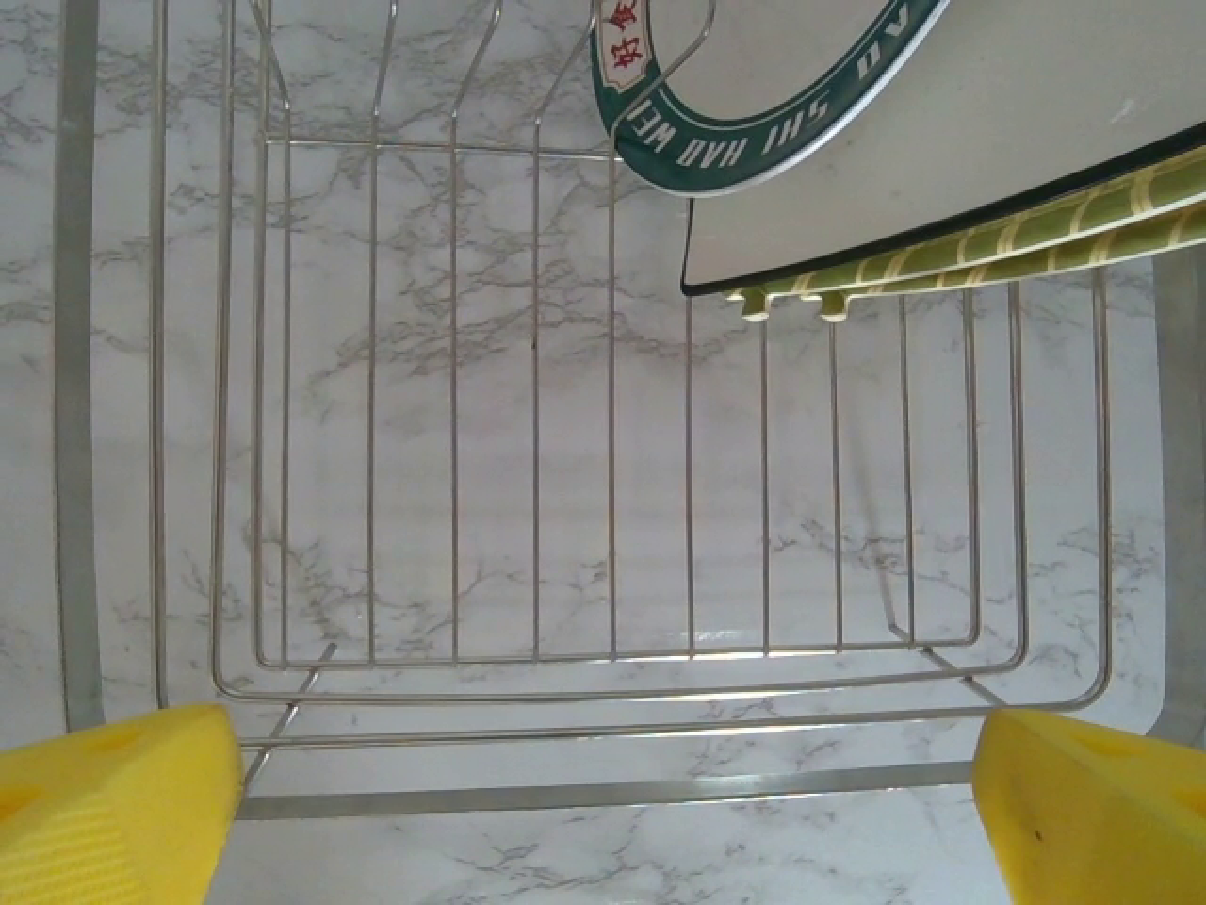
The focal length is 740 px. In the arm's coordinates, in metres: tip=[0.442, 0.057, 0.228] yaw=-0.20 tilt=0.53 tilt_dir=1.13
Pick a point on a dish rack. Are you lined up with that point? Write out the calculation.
Dish rack: at (839, 670)
Spot straight below the gripper: (539, 591)
Gap right in the image ≈ 0.129 m
Gap up in the image ≈ -0.036 m
Image right, in the arm's axes = (cos(yaw), sin(yaw)) = (cos(-0.20), sin(-0.20)) = (0.980, -0.199)
Image up, in the arm's axes = (-sin(yaw), cos(yaw)) = (0.199, 0.980)
Move = gap right × image right + gap up × image up = 0.129 × (0.980, -0.199) + (-0.036) × (0.199, 0.980) = (0.119, -0.061) m
New position = tip + move = (0.442, 0.057) + (0.119, -0.061) = (0.561, -0.004) m
Length of the move = √(0.119² + (-0.061)²) = 0.134 m
Lined up (within 0.02 m)? 0.134 ≥ 0.02, so no
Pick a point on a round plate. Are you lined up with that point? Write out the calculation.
Round plate: at (784, 70)
Spot straight below the gripper: (539, 591)
Gap right in the image ≈ 0.071 m
Gap up in the image ≈ 0.167 m
Image right, in the arm's axes = (cos(yaw), sin(yaw)) = (cos(-0.20), sin(-0.20)) = (0.980, -0.199)
Image up, in the arm's axes = (-sin(yaw), cos(yaw)) = (0.199, 0.980)
Move = gap right × image right + gap up × image up = 0.071 × (0.980, -0.199) + 0.167 × (0.199, 0.980) = (0.103, 0.150) m
New position = tip + move = (0.442, 0.057) + (0.103, 0.150) = (0.545, 0.207) m
Length of the move = √(0.103² + 0.150²) = 0.182 m
Lined up (within 0.02 m)? 0.182 ≥ 0.02, so no
